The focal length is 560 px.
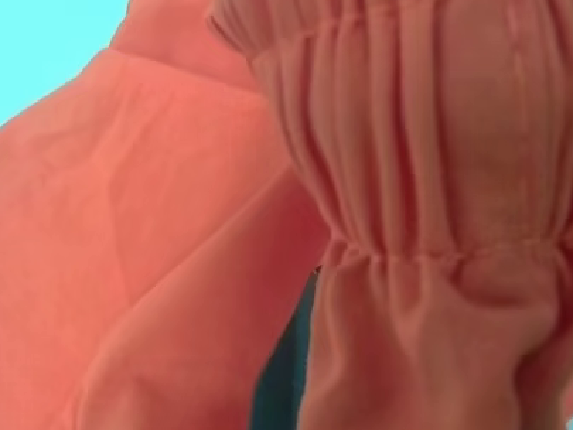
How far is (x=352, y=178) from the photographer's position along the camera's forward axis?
6.4cm

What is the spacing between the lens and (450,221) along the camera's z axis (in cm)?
6.1

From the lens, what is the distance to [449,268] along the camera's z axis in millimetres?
60

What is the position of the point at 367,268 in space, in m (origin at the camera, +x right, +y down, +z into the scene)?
(0.009, 0.006, 0.063)

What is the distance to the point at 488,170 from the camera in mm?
61

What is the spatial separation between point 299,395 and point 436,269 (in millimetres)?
21

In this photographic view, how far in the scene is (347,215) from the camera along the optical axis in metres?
0.07

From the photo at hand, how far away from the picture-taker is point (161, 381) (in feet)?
0.31

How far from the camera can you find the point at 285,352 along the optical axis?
0.07m

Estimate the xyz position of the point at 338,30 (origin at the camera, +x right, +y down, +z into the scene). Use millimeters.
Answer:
(6, -20, 62)

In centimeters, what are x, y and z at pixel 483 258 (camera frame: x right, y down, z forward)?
(2.1, 0.5, 6.0)

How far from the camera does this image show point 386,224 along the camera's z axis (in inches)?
2.47

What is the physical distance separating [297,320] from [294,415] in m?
0.01

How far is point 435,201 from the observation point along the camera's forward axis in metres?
0.06
